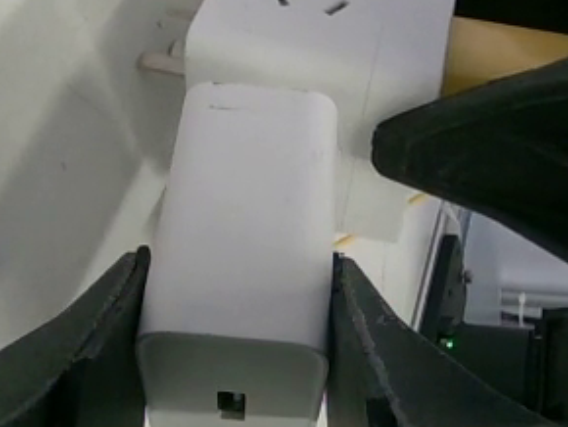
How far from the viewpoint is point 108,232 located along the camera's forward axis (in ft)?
0.640

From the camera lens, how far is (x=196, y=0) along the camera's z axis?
0.234m

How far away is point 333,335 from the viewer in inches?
4.87

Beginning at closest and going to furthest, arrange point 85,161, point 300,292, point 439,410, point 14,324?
point 439,410, point 300,292, point 14,324, point 85,161

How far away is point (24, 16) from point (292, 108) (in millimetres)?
66

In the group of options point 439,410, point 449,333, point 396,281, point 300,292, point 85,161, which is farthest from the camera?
point 449,333

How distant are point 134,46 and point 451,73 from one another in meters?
0.083

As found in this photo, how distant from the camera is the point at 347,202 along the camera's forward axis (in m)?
0.200

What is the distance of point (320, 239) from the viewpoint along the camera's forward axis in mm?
130

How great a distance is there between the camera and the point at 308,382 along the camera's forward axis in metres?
0.125

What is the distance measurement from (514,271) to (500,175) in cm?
72.1

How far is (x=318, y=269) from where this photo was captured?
126 mm

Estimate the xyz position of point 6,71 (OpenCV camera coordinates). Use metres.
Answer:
(-0.059, -0.030, 0.160)

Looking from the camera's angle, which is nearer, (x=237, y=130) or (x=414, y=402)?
(x=414, y=402)

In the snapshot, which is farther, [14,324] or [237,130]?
[14,324]

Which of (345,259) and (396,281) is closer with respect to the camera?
(345,259)

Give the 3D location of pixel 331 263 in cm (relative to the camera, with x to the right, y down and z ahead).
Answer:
(0.8, 0.8, 13.1)

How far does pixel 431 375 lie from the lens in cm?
8.9

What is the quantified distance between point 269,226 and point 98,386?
0.044 m

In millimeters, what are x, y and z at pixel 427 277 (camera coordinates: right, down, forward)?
(100, 44, 537)

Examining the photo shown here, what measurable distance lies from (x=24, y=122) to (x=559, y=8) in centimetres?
14.1

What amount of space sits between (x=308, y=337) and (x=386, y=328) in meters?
0.017

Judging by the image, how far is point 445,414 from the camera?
7.6 centimetres
